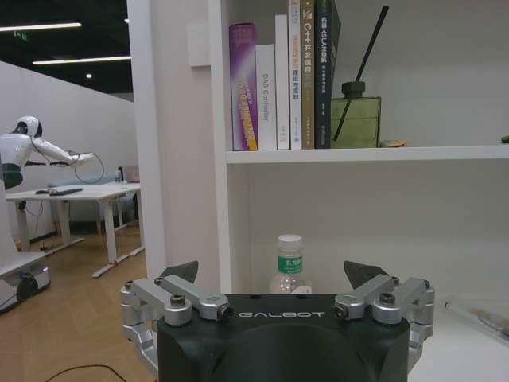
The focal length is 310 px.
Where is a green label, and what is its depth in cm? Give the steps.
Position in the image: (287, 266)
Edge pixels: (278, 265), (301, 265)
Size in the image = 301 − 278 = 23 px
Actual size ≈ 3.8 cm
Distance = focal length × actual size / size in the image = 310 × 3.8 / 23 = 51.2 cm
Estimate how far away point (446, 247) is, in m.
0.687
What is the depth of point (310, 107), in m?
0.497
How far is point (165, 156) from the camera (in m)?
0.736
